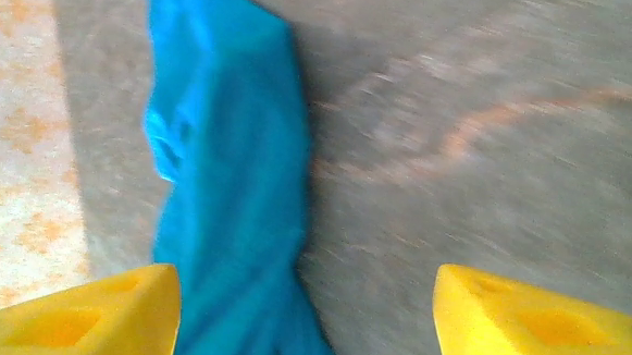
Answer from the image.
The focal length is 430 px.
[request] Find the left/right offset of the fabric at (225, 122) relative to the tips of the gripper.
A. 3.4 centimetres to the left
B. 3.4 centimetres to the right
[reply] A. 3.4 centimetres to the left
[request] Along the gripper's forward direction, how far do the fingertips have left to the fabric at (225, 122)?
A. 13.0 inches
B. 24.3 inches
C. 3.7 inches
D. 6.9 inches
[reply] C. 3.7 inches
